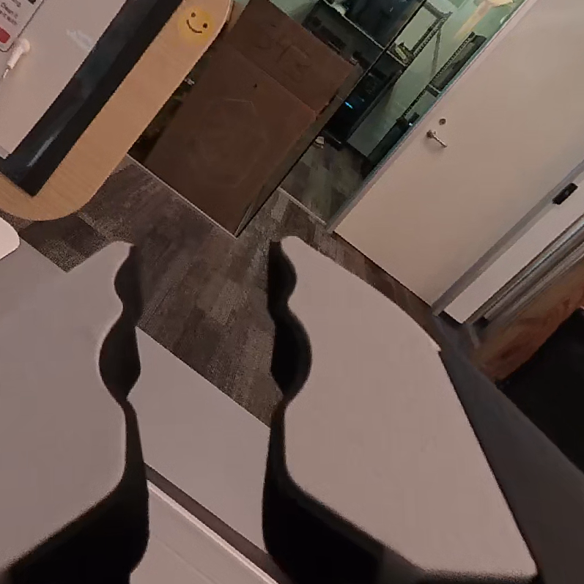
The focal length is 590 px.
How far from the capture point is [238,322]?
235.5 centimetres

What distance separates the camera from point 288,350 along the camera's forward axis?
10.3 cm

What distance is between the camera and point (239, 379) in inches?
80.64

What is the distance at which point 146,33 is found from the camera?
38.7 centimetres

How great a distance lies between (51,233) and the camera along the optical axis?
1.911 m

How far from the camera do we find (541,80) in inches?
148.45

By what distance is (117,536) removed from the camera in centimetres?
7.0

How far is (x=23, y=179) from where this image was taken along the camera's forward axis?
1.268 ft
